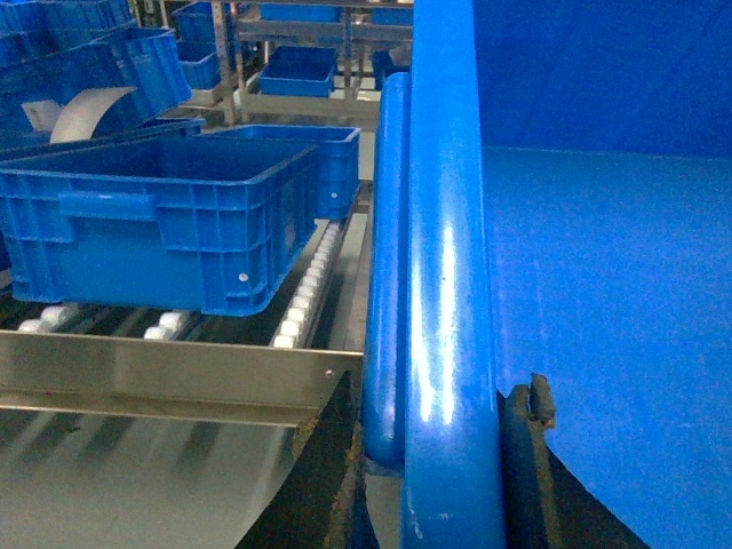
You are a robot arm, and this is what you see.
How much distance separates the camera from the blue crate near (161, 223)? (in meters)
about 0.544 m
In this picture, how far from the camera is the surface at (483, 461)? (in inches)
about 2.9 in
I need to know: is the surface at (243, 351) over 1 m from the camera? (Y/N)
N
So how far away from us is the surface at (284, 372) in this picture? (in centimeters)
about 51.6 cm
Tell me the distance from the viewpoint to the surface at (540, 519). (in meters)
about 0.063 m
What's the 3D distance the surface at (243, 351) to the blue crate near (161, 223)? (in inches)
about 7.3 in
